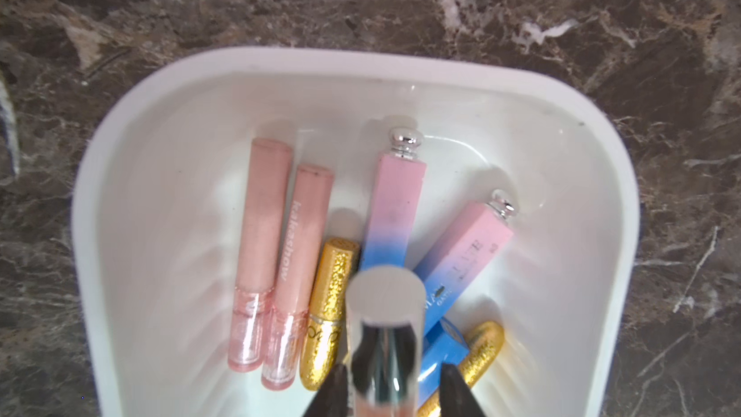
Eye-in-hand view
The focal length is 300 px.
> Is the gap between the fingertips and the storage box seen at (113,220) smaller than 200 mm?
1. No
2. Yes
2.
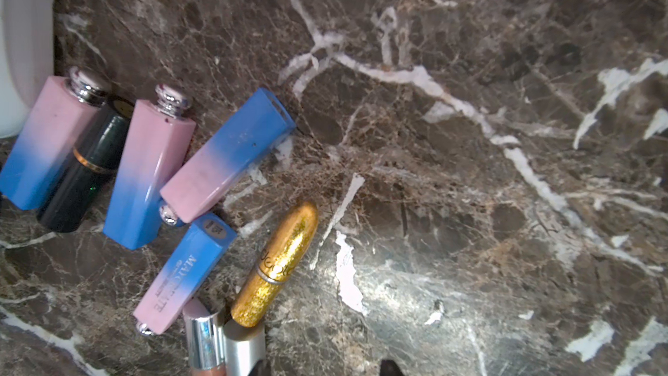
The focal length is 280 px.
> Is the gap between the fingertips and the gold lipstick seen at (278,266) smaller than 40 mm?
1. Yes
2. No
2.
